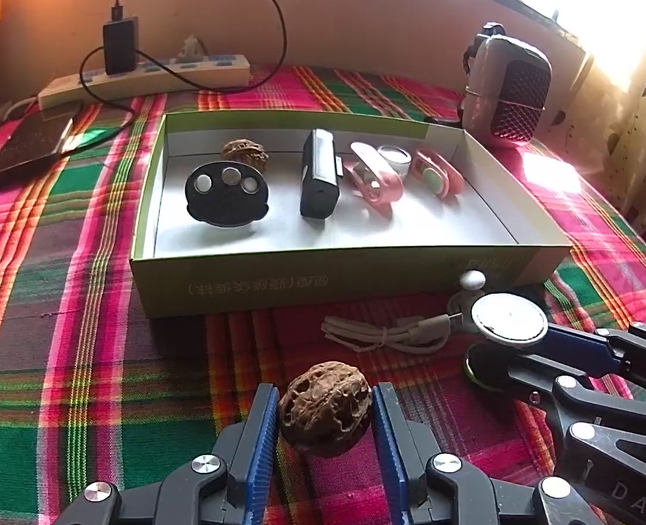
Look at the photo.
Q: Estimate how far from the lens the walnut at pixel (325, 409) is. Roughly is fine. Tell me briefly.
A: The distance between the lens and the walnut at pixel (325, 409) is 0.10 meters.
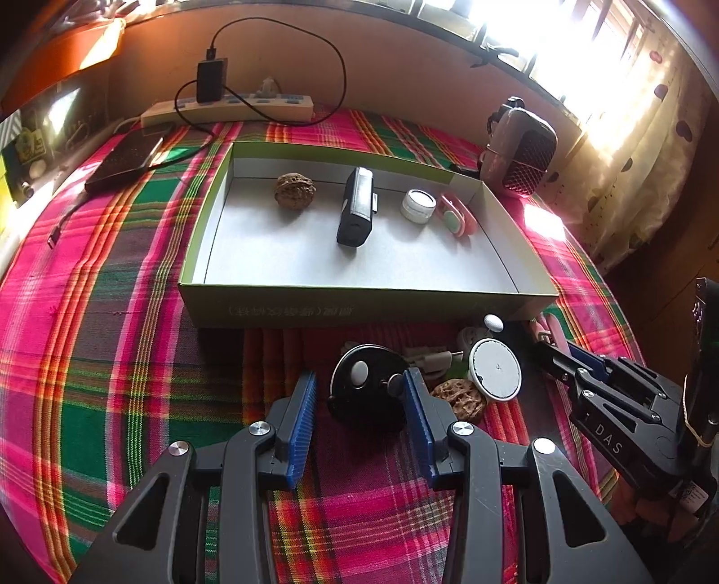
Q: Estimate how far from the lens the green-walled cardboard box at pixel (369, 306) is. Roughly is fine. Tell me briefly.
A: The distance between the lens and the green-walled cardboard box at pixel (369, 306) is 0.13 meters.
